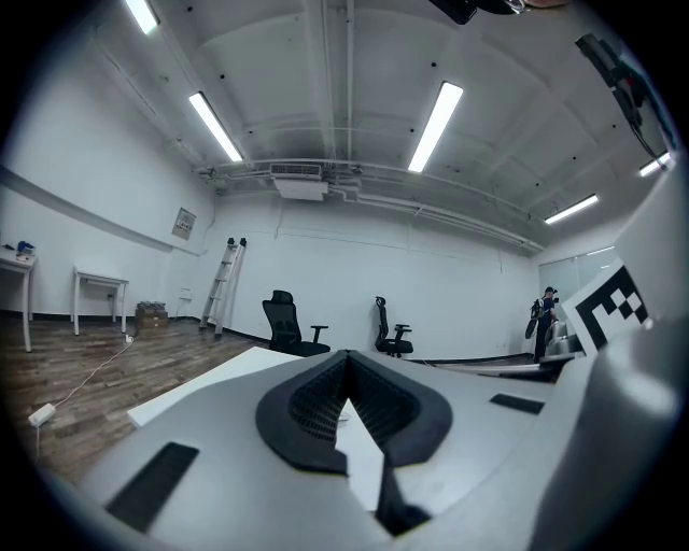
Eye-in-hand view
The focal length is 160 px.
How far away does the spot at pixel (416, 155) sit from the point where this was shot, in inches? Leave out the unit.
62.0
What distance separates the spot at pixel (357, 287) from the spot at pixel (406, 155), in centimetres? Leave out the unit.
248.8
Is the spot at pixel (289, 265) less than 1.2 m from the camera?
nope
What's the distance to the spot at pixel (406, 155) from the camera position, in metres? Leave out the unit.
2.367
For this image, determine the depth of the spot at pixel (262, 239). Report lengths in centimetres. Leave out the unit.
292.4
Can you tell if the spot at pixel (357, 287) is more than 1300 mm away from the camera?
yep
